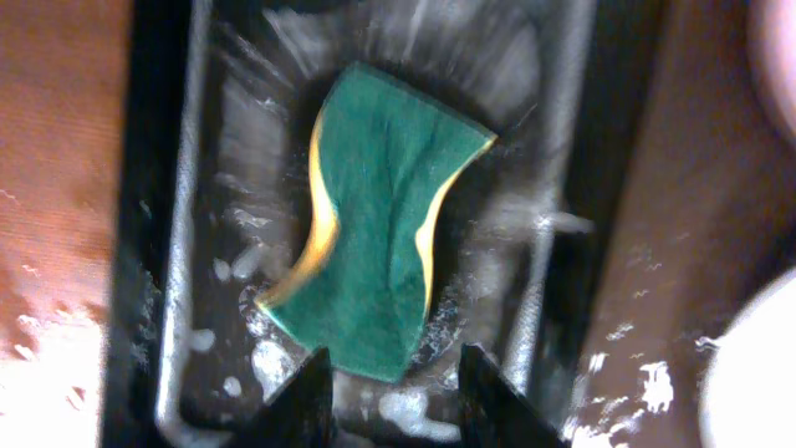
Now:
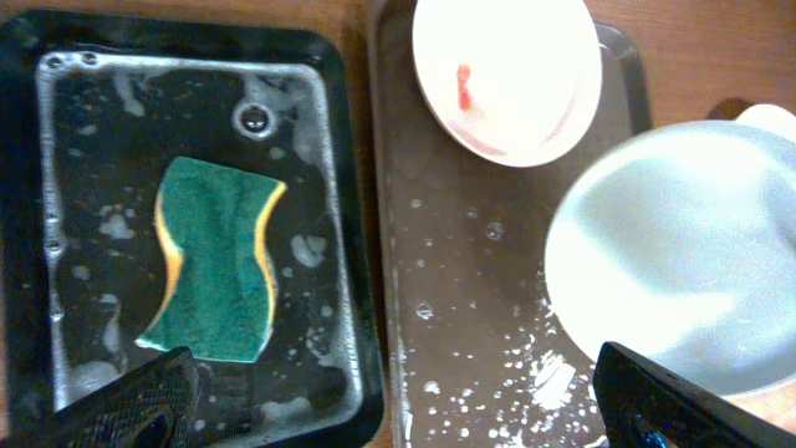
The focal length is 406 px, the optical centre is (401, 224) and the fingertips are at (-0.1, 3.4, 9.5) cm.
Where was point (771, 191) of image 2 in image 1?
out of view
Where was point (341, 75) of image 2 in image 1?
out of view
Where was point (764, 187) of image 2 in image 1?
out of view
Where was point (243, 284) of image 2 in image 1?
[395, 269]
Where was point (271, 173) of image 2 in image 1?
[473, 123]
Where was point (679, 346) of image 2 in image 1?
out of view
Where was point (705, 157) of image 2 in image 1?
out of view
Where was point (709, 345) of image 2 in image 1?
out of view
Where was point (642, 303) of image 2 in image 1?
out of view
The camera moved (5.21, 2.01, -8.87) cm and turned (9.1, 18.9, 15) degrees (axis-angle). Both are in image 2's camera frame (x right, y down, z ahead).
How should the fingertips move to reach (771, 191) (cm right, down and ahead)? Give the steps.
Same point in image 1: out of view, so can't triangulate
Depth by eye ≈ 22.0 cm
Right of the camera ≈ 20.4 cm
Down from the camera ≈ -1.9 cm
From the fingertips = (right, down, depth) - fingertips = (20.4, -1.9, 22.0) - (-0.1, 3.4, 9.5) = (20.5, -5.3, 12.5) cm
Would the fingertips close on that exact spot? no
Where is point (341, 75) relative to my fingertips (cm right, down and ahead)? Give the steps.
Same point in image 1: out of view, so can't triangulate
Depth by eye ≈ 29.9 cm
Right of the camera = (x - centre x) · depth / focal length = (341 - 401) · 29.9 / 406 = -4.4 cm
Down from the camera = (y - centre y) · depth / focal length = (75 - 224) · 29.9 / 406 = -11.0 cm
From the fingertips = (right, down, depth) - fingertips = (-4.4, -11.0, 29.9) - (-0.1, 3.4, 9.5) = (-4.3, -14.4, 20.4) cm
Would the fingertips close on that exact spot? no
